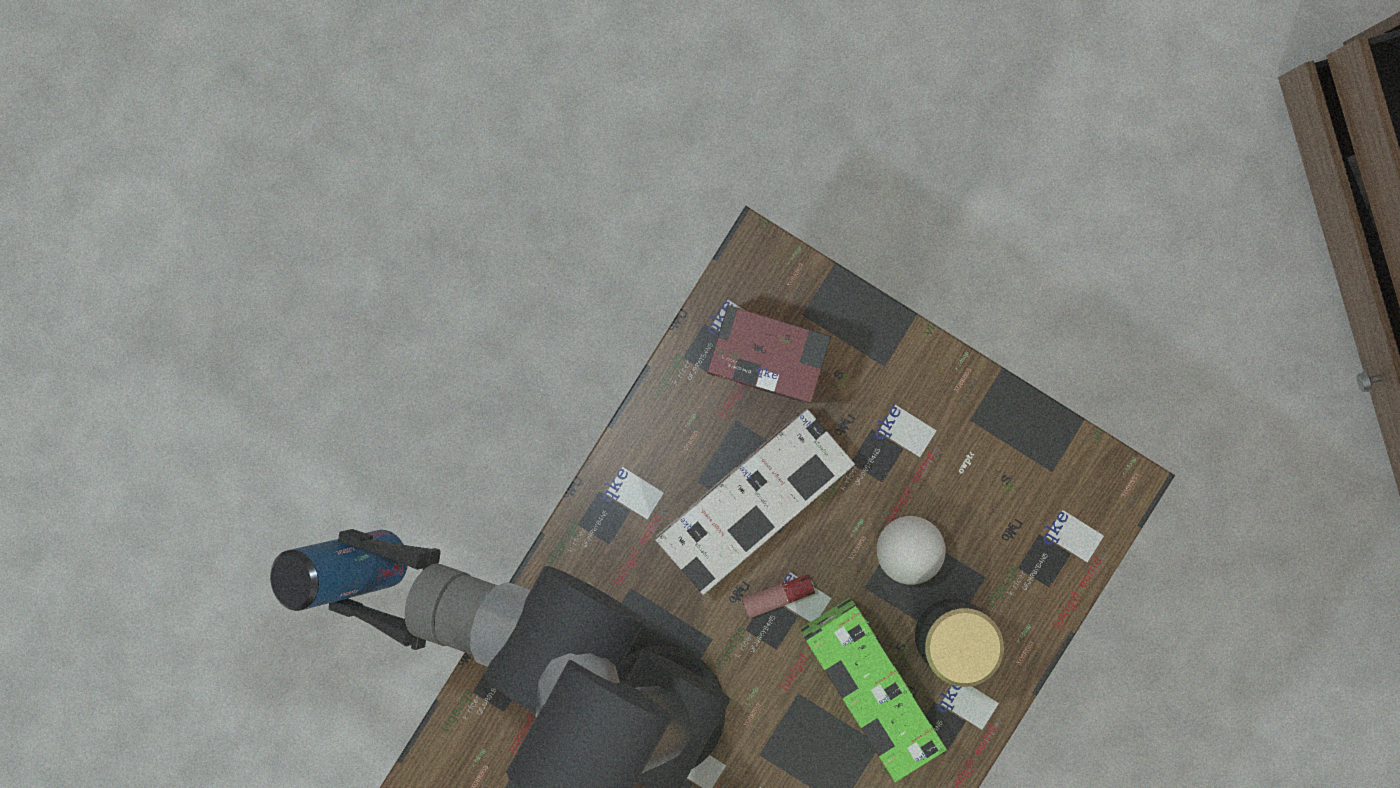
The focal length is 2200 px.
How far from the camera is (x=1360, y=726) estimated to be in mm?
2997

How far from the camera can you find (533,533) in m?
2.997

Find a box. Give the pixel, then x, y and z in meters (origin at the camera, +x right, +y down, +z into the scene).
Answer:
(872,689), at (0.164, 0.281, 2.092)

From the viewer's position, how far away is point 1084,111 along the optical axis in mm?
2996

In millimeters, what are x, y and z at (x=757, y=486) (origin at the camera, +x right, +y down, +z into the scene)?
(55, 89, 2109)

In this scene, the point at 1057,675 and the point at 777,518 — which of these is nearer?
the point at 777,518

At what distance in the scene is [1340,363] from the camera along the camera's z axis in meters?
2.997

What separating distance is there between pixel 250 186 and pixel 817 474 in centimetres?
120.1

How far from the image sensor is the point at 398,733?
2.997m

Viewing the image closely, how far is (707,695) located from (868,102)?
118.8cm

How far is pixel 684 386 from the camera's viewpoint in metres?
2.180

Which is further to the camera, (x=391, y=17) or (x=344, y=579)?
(x=391, y=17)

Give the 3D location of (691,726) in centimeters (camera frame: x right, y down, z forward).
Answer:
(-0.8, 30.8, 204.4)

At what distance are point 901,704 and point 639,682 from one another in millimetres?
252

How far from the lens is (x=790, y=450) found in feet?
6.918

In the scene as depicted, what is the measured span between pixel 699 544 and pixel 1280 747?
1236 mm

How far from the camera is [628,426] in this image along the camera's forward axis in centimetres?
218.0

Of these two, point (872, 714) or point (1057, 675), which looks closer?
point (872, 714)
